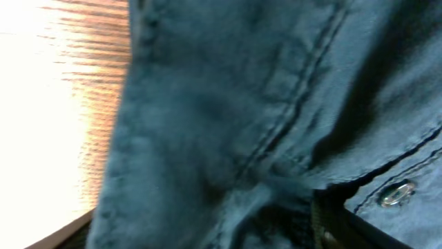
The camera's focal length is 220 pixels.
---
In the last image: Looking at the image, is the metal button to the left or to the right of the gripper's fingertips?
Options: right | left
right
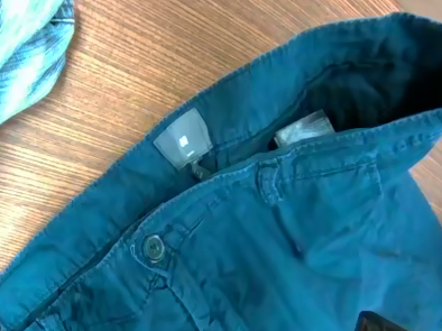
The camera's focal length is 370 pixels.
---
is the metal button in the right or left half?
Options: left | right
left
